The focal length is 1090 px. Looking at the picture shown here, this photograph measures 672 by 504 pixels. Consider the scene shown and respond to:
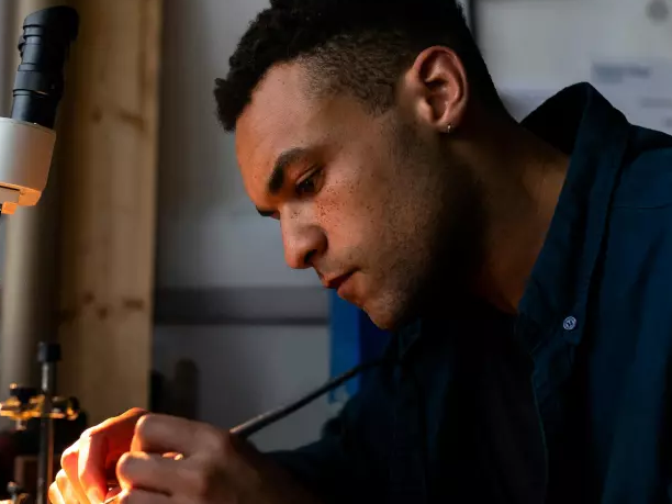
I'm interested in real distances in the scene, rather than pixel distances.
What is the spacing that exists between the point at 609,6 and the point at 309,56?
133 centimetres

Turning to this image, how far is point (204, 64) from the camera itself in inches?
87.9

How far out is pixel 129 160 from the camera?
2.11 metres

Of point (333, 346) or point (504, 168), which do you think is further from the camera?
point (333, 346)

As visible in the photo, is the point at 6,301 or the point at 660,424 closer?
the point at 660,424

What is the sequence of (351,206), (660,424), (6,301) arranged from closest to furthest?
(660,424) < (351,206) < (6,301)

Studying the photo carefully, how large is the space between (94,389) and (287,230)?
3.22 feet

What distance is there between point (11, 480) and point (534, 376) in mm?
837

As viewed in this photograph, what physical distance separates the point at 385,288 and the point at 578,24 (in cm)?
132

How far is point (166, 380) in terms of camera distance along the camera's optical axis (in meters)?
2.17

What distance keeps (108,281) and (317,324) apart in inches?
17.3

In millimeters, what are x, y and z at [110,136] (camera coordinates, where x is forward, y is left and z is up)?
(2119, 447, 228)

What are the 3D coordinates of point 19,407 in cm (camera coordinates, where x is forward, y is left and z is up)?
(78, 23, -11)

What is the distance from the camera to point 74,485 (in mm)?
1153

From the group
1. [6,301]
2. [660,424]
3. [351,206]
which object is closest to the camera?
[660,424]

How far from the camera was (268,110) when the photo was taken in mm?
1175

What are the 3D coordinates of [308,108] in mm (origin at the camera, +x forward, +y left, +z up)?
(1156, 30, 153)

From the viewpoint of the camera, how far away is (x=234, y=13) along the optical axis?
225cm

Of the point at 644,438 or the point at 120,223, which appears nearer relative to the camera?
the point at 644,438

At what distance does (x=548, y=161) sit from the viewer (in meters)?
1.25

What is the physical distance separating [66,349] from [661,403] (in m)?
1.41

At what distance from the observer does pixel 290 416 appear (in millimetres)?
2229

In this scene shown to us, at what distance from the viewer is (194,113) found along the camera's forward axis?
2230 millimetres
